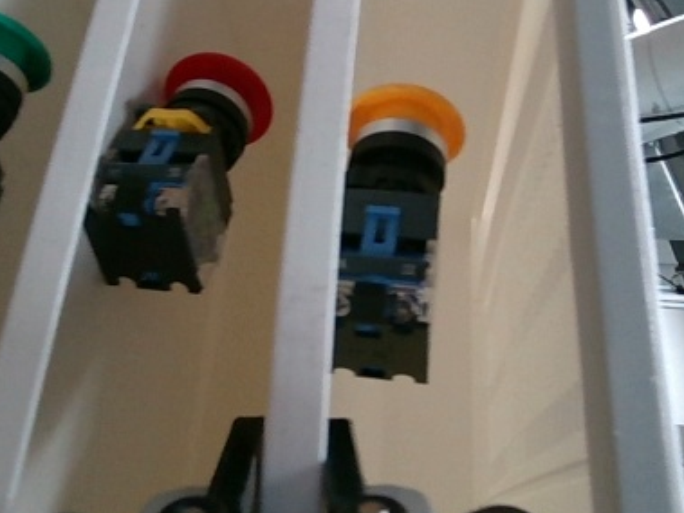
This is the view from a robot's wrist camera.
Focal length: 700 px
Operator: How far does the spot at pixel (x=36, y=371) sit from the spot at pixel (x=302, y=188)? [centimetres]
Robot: 7.3 centimetres
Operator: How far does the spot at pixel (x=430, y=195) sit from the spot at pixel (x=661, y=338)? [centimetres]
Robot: 6.6 centimetres
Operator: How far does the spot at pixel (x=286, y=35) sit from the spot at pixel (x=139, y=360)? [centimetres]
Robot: 15.0 centimetres
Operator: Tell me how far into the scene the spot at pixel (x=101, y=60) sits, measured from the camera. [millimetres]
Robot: 190 millimetres
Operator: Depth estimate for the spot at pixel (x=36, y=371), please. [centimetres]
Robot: 16.1 centimetres
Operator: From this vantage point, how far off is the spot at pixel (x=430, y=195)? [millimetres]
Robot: 182 millimetres
